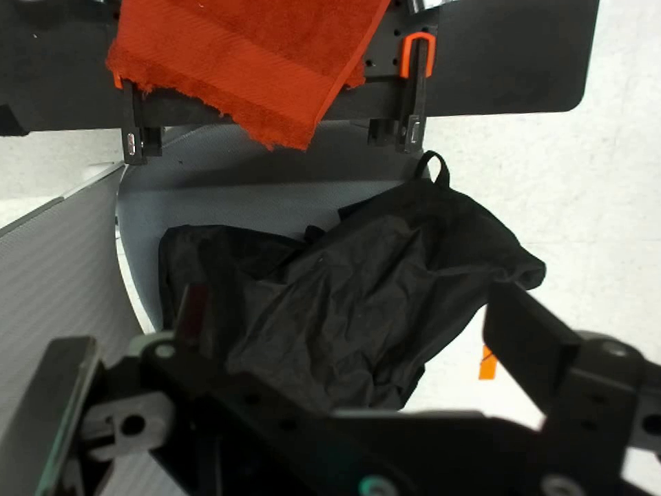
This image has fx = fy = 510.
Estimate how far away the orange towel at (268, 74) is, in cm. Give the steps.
Physical size ≈ 22.2 cm
Endpoints: (116, 74), (361, 74)
Size in pixels = 361 - 116 = 245 px
Depth = focal length · physical size / size in pixels = 510 · 22.2 / 245 = 46.2 cm
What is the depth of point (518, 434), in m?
0.086
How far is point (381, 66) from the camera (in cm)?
47.3
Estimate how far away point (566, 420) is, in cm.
8.3
